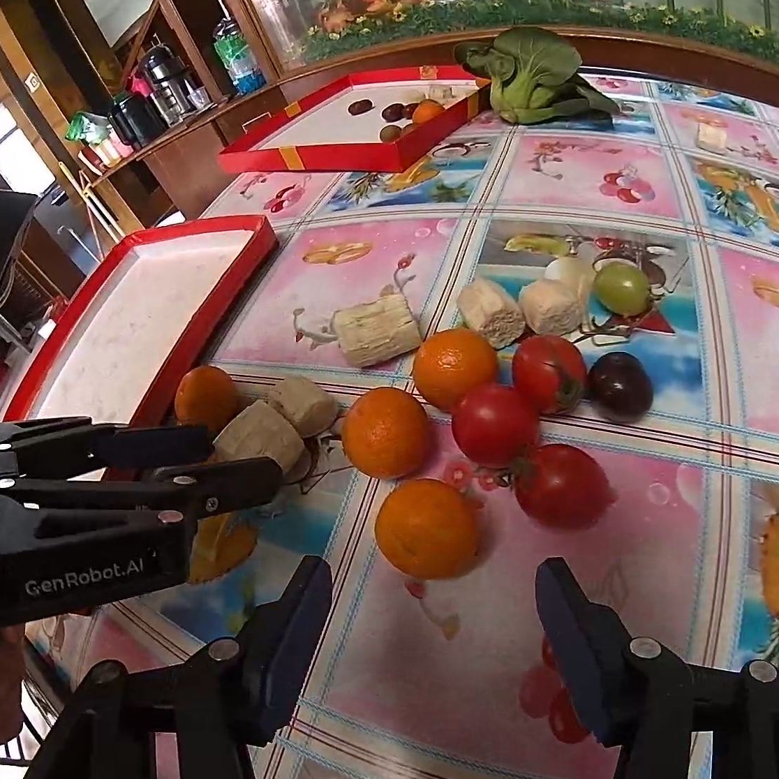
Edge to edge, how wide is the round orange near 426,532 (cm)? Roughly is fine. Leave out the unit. 3
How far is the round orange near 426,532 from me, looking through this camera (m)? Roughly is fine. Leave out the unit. 0.13
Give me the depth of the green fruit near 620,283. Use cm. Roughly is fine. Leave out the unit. 17
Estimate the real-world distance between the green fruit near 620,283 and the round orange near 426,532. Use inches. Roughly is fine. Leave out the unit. 6
